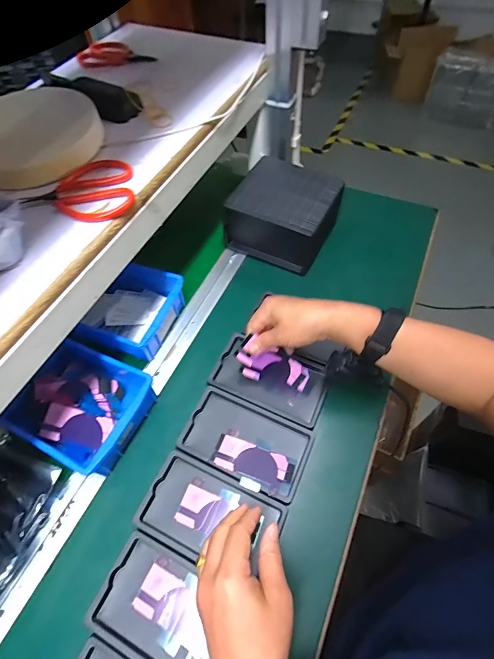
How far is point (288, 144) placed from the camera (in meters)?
0.64

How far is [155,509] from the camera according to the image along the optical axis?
1.362 ft

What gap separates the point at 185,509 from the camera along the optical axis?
1.357ft

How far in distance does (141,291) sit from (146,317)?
62mm

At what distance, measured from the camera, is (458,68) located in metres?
1.80

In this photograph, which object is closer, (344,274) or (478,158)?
(344,274)

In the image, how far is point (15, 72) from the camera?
2.772 ft

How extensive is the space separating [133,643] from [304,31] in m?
0.77

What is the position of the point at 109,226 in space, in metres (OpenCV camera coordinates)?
(-0.140, -0.105, 0.352)

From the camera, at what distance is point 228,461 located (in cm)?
43.2

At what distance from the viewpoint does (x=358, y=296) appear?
56.9cm

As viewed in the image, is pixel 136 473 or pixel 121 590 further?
pixel 136 473

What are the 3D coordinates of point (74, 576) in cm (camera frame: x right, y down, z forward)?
(-19.8, 28.4, 39.8)

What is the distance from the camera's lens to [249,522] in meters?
0.31

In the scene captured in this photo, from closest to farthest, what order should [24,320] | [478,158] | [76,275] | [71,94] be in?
[24,320] < [76,275] < [71,94] < [478,158]

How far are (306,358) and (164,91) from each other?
0.43 meters

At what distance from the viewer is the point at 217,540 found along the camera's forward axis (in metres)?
0.30

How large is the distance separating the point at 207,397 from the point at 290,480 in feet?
0.49

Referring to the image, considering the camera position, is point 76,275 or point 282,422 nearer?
point 76,275

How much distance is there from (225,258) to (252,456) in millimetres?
351

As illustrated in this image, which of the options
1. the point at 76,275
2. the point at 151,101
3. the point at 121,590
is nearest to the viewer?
the point at 76,275

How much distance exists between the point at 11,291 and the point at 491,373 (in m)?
0.48

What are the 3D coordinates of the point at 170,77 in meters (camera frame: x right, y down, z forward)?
(-0.113, -0.371, 0.511)
